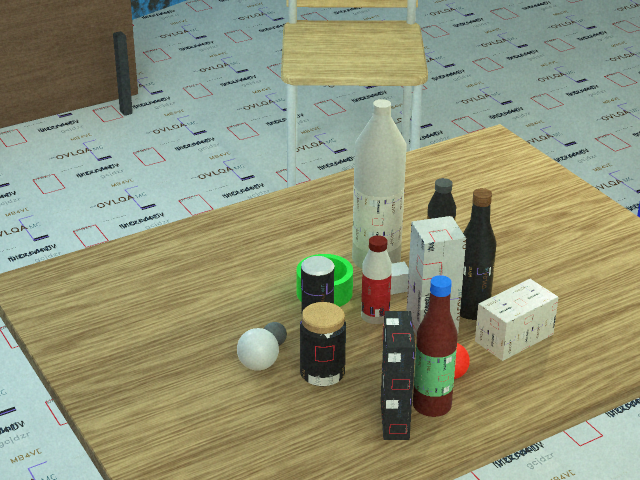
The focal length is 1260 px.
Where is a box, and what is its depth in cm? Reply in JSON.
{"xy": [434, 258], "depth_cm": 198.7}
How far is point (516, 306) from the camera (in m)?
2.023
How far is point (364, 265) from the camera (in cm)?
206.3
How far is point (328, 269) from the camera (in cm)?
200.9
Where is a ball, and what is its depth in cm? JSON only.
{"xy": [257, 349], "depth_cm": 196.5}
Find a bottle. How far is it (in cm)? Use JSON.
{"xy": [435, 353], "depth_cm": 185.1}
